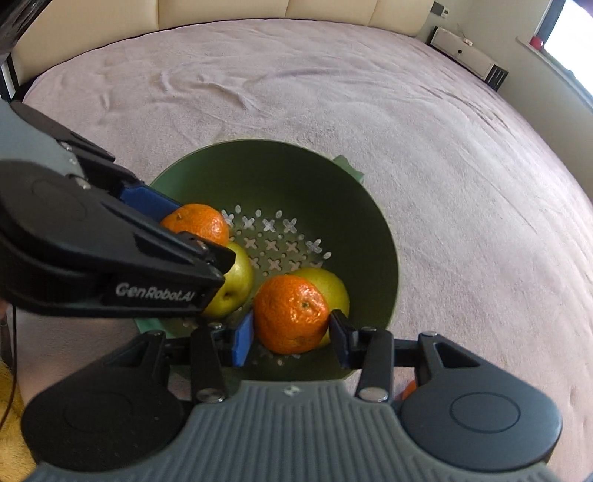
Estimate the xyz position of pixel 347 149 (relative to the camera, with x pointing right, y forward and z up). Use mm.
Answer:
(77, 371, 142)

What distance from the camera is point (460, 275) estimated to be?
0.299 meters

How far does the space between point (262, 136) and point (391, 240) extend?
236 mm

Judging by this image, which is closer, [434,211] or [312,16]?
[434,211]

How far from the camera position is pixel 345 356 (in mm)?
97

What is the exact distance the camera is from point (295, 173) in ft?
0.798

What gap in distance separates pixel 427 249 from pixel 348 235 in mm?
133

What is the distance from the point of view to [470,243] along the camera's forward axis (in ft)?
1.090

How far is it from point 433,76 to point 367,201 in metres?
0.869

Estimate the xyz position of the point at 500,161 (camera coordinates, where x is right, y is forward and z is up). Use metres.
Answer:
(0.501, 0.507, 0.213)

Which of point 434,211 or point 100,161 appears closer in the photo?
point 100,161

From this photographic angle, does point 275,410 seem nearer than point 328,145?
Yes

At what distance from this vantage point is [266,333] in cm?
13.4

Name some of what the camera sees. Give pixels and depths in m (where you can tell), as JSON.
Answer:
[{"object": "window", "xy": [567, 26]}, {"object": "tangerine", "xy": [291, 313], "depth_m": 0.131}, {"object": "green colander", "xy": [333, 200], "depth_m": 0.242}]

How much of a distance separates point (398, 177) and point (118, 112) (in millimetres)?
441

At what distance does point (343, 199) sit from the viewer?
235 millimetres

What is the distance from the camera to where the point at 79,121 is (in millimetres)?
314

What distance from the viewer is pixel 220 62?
18.18 inches
